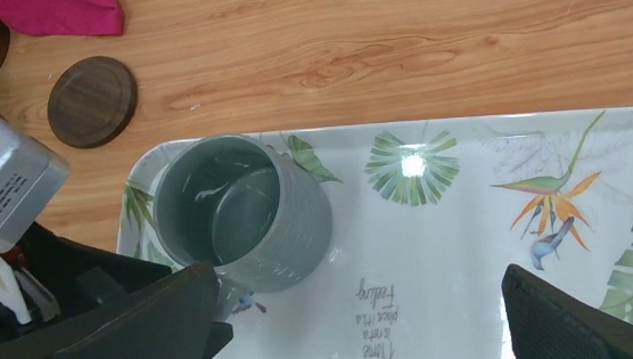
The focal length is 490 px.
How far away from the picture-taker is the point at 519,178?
344 mm

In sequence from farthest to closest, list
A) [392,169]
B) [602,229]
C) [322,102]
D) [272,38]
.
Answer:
[272,38] > [322,102] > [392,169] > [602,229]

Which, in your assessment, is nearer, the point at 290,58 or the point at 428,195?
the point at 428,195

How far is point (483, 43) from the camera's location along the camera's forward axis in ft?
1.27

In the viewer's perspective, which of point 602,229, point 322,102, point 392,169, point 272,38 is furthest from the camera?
point 272,38

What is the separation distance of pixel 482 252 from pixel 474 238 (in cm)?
1.1

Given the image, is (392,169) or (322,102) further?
(322,102)

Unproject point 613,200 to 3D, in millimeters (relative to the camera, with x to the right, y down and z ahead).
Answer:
(208, 14, 321)

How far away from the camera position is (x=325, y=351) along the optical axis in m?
0.35

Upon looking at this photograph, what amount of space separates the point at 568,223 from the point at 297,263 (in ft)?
0.63

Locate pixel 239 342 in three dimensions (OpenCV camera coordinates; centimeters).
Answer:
(-5.8, 12.4, 37.4)

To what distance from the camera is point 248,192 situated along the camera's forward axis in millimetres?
400

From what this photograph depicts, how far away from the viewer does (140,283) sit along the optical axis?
1.037 feet

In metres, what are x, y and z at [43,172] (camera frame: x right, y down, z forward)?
(-0.099, -0.002, 0.191)

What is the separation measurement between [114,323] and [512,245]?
0.29 m

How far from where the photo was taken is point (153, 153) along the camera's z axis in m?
0.43

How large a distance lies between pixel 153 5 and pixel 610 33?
40.8cm

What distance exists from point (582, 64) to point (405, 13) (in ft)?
0.49

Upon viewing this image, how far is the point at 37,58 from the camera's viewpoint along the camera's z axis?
1.716ft

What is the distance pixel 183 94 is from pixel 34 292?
0.28 metres

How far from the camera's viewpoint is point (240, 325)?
37.7 cm

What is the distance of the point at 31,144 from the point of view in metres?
0.19

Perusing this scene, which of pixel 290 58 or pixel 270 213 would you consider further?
pixel 290 58
